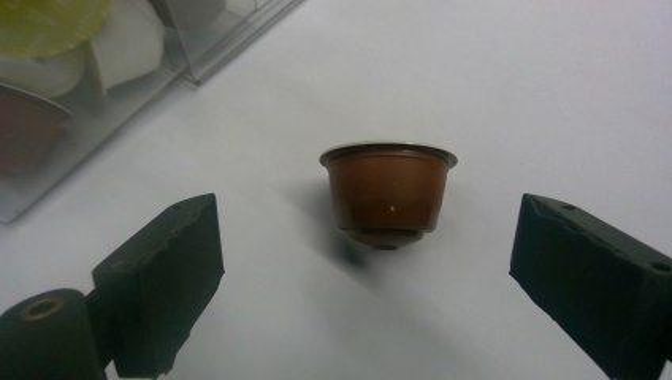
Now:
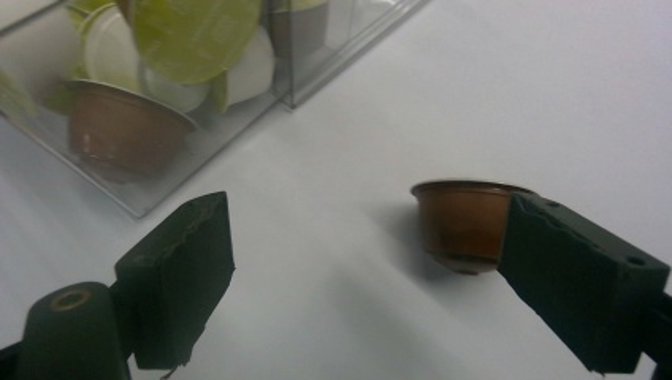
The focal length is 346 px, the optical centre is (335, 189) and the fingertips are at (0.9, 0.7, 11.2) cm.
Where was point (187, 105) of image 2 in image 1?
[54, 87]
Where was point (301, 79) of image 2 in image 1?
[206, 51]
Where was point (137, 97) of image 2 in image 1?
out of view
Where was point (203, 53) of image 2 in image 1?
[40, 16]
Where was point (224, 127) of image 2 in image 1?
[116, 111]
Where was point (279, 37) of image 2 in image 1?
[165, 3]
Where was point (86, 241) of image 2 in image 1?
out of view
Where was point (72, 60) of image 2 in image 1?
out of view
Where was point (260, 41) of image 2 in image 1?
[137, 7]
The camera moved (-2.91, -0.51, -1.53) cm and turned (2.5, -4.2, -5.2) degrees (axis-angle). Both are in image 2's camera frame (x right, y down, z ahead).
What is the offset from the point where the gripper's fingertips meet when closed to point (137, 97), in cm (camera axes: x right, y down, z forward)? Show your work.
Same point in image 1: out of view, so can't triangulate
Depth: about 13.3 cm
Right of the camera = (x - centre x) * depth / focal length = (137 - 335) * 13.3 / 346 = -7.6 cm
Down from the camera = (y - centre y) * depth / focal length = (97 - 189) * 13.3 / 346 = -3.5 cm
From the fingertips = (right, down, depth) - fingertips = (-7.6, -3.5, 13.3) - (0.9, 0.7, 11.2) = (-8.5, -4.2, 2.1) cm
Between the fingers? no
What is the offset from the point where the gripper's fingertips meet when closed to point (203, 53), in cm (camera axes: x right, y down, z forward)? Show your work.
Same point in image 1: (40, 16)
Lens distortion: small
Without the rotation = (40, 16) rotated by (-2.5, 4.2, 5.2) degrees = (101, 20)
Shift in x = 101 - 203 = -102 px
Pixels from centre = 101 - 335 = -234 px
Depth = (focal length * move right - pixels from centre * move ahead) / shift = (346 * (-2.91) - (-234) * (-1.53)) / (-102) = (-1006.86 - 358.02) / (-102) = -1364.88 / (-102) = 13.4 cm
Right of the camera = (x - centre x) * depth / focal length = (203 - 335) * 13.4 / 346 = -5.1 cm
Down from the camera = (y - centre y) * depth / focal length = (53 - 189) * 13.4 / 346 = -5.3 cm
From the fingertips = (right, down, depth) - fingertips = (-5.1, -5.3, 13.4) - (0.9, 0.7, 11.2) = (-6.0, -6.0, 2.2) cm
Between the fingers? no
